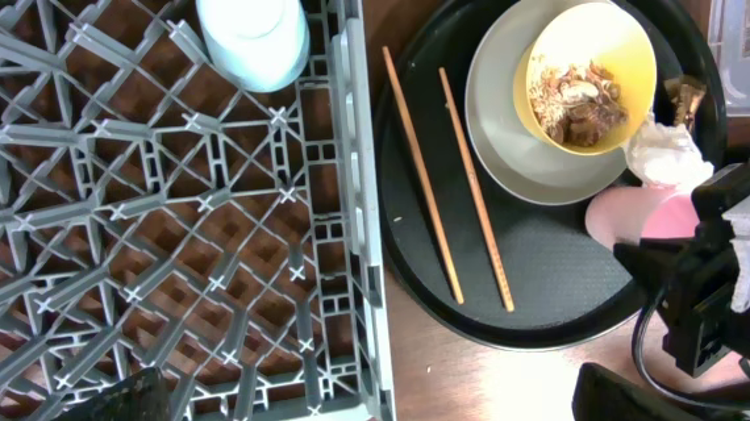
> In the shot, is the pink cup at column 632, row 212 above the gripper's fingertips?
yes
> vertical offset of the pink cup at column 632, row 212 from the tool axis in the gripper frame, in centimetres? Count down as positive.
6.8
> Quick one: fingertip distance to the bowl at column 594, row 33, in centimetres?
39.4
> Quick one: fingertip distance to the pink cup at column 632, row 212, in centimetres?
35.2
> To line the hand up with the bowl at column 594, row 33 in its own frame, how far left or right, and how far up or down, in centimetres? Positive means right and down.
[19.0, -7.0]
